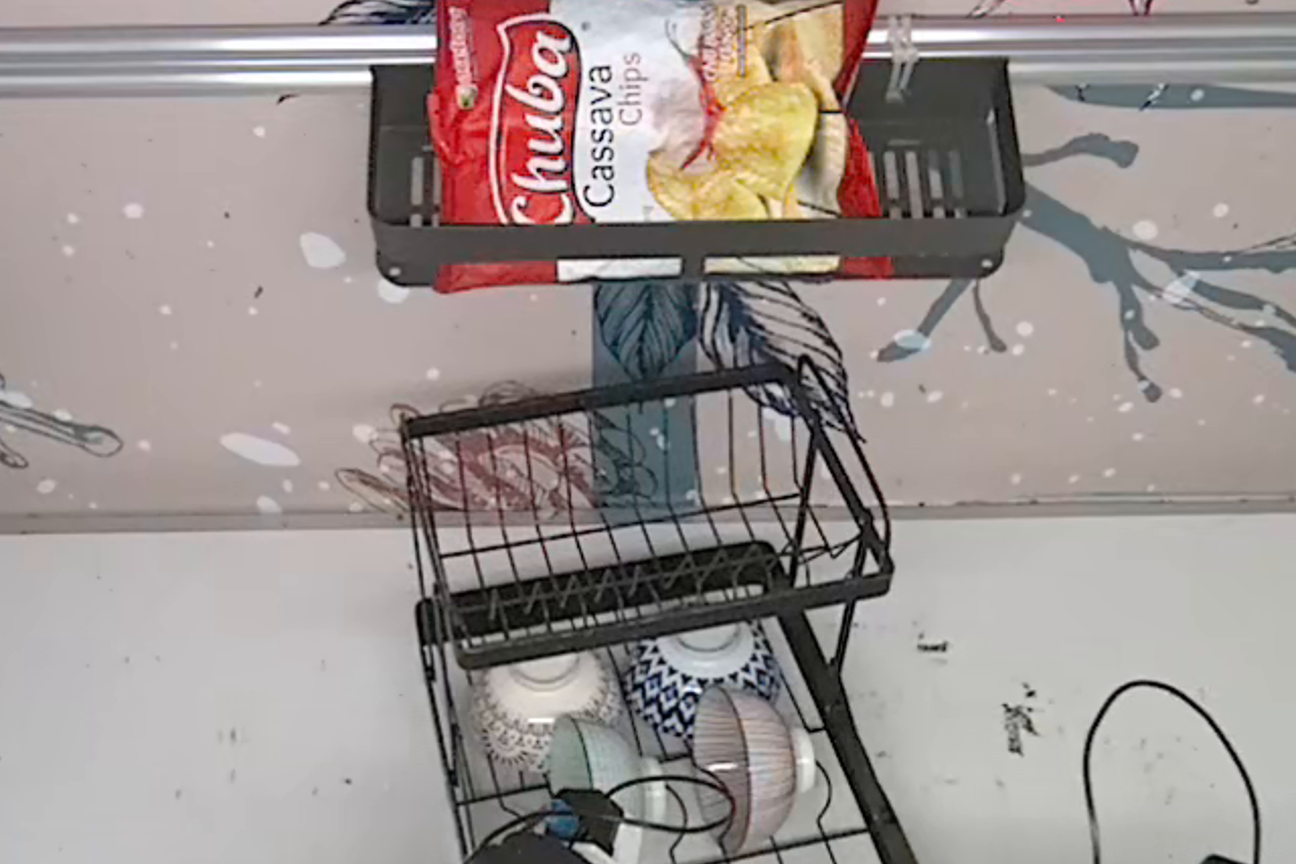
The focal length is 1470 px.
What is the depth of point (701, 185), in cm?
88.9
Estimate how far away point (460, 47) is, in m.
0.890
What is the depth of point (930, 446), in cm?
121.6
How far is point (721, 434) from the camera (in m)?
1.166
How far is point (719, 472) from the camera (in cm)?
120.3
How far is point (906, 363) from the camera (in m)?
1.173
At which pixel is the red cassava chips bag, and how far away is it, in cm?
(549, 108), 89.0 cm
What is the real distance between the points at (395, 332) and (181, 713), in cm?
33.5
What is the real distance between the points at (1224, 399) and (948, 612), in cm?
29.0
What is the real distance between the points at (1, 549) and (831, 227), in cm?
74.4
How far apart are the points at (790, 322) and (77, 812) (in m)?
0.651
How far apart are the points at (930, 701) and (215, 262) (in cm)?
62.7
